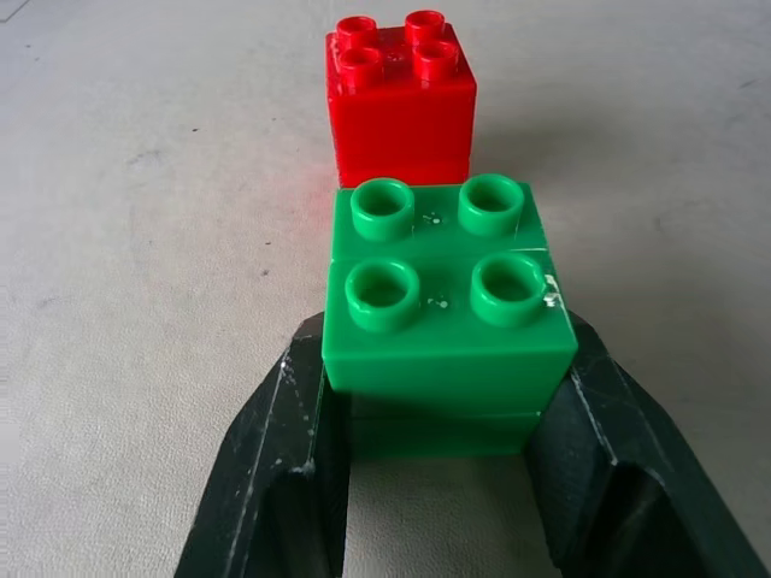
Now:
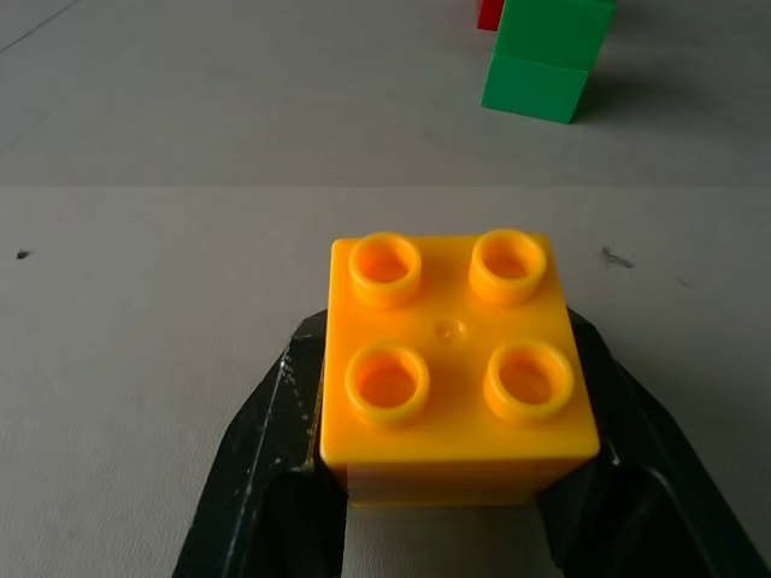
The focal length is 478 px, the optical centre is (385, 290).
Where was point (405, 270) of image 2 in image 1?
moved
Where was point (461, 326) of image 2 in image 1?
moved
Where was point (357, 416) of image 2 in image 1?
moved
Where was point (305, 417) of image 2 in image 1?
on the gripper
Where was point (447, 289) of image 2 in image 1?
moved
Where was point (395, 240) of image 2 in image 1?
moved
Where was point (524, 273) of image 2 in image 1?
moved
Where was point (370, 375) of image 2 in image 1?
moved
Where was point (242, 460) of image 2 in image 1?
on the gripper
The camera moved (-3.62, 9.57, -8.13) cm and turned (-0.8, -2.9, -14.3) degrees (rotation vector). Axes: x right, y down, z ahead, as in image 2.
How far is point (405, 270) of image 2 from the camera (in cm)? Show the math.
Match in image 1: it moved, so can't triangulate
Estimated depth ≈ 7.3 cm
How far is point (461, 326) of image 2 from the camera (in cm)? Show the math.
Match in image 1: it moved, so can't triangulate
Estimated depth ≈ 6.7 cm
